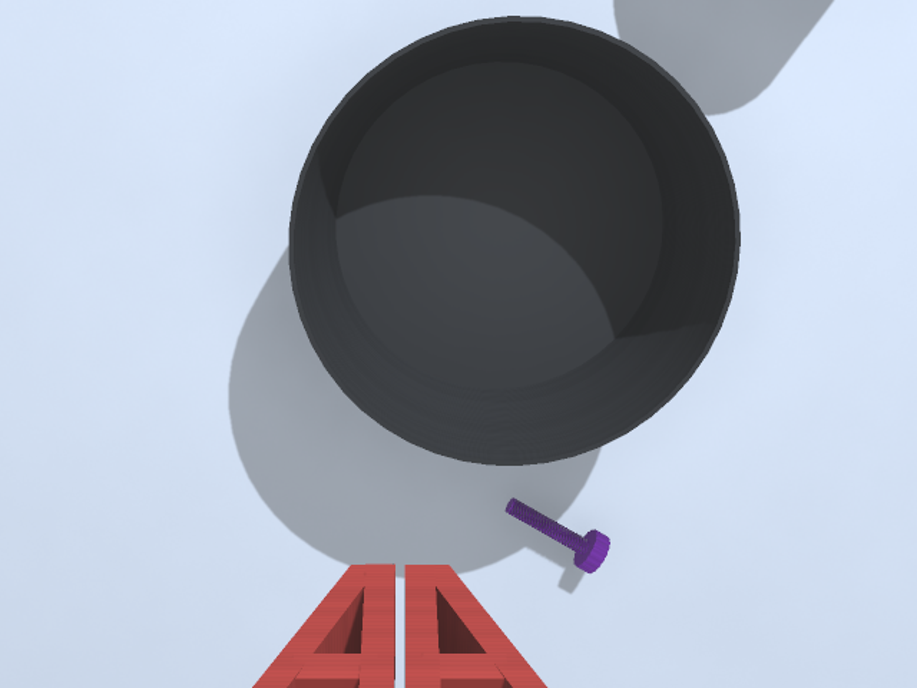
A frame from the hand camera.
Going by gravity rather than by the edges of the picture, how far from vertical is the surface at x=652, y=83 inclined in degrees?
8 degrees
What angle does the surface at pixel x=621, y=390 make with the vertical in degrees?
10 degrees
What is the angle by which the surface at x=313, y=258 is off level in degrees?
79 degrees
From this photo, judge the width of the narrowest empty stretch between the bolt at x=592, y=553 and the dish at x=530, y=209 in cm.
3 cm
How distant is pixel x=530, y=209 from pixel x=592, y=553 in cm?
10 cm
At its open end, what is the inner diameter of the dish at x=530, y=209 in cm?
10 cm
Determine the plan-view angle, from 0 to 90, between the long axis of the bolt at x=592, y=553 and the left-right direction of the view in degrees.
31 degrees
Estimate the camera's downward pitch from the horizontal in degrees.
77 degrees
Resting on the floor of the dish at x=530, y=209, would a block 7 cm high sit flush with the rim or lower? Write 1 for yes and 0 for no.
0
